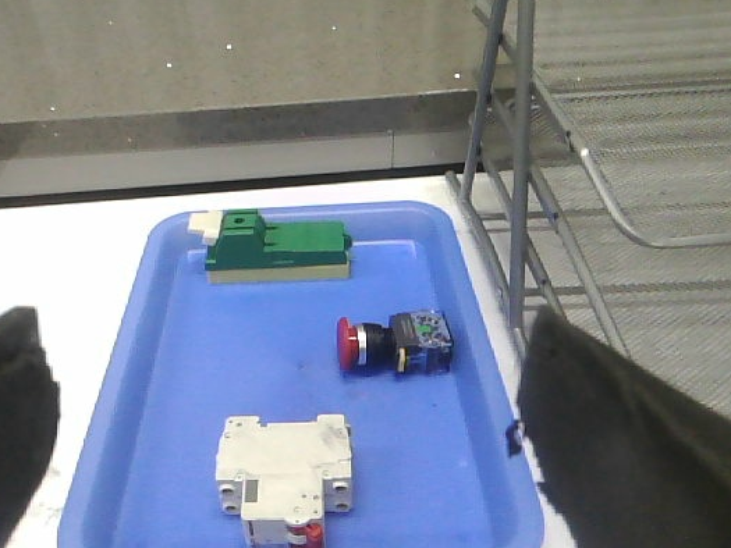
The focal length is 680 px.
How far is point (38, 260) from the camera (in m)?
0.615
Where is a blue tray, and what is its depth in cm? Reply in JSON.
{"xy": [206, 353], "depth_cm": 50.6}
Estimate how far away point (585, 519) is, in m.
0.087
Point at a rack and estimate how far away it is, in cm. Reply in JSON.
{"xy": [631, 82], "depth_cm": 48.8}
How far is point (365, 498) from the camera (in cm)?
40.2
